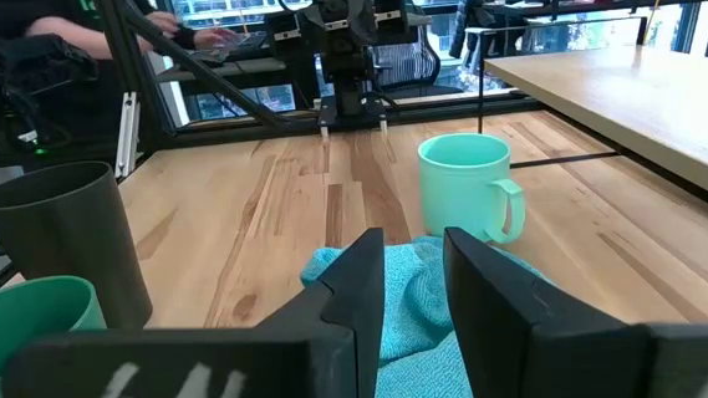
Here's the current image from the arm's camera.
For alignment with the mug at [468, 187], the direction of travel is right.
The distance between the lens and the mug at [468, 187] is 35 cm.
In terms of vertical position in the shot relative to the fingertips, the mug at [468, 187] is further up.
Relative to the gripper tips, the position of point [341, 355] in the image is lower.
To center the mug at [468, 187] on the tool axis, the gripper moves 7 cm right and 8 cm down.
